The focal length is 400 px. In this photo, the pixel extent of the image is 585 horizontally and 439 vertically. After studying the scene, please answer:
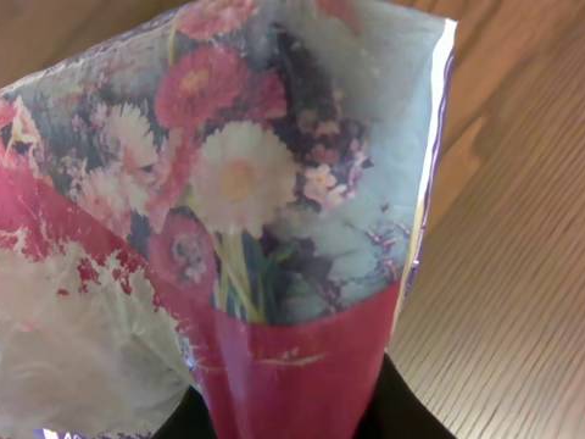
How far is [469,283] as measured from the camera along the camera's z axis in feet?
0.718

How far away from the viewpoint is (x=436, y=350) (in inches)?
8.58

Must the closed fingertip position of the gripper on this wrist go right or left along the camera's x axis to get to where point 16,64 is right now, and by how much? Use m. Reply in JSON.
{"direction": "left", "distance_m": 0.174}

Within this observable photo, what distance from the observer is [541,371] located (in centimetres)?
21.3

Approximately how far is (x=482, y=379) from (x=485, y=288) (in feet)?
0.161

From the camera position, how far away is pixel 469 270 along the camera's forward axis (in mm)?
219

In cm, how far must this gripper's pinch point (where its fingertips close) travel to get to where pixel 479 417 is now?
17.3

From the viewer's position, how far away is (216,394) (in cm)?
6.2

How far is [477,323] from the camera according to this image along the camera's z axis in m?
0.217

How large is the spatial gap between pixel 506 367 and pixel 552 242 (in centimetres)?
7.3

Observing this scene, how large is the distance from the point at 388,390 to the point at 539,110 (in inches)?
8.63

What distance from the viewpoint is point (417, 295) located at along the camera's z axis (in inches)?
8.68

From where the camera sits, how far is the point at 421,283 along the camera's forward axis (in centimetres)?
22.1

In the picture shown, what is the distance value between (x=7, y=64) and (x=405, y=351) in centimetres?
30.1

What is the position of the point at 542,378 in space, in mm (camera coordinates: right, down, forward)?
(134, 85, 213)

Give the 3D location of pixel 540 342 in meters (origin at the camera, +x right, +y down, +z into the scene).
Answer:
(0.133, 0.066, 0.214)

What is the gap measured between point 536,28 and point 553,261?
5.19 inches

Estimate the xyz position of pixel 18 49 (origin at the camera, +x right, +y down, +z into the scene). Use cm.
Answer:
(-17.5, -10.9, 24.6)

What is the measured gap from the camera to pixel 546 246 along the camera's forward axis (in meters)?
0.217

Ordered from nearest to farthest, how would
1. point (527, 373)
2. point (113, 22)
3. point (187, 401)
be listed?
point (187, 401) → point (527, 373) → point (113, 22)

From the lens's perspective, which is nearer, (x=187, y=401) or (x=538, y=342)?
(x=187, y=401)

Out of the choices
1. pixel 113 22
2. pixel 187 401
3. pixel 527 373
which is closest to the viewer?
pixel 187 401

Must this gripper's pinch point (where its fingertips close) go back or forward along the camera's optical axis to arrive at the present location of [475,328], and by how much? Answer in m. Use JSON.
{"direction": "forward", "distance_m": 0.122}

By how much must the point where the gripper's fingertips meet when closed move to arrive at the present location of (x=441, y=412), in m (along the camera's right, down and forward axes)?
(0.083, 0.070, 0.120)

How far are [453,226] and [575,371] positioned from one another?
9.8 cm

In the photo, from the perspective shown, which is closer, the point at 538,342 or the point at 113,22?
the point at 538,342

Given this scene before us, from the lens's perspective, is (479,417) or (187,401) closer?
(187,401)
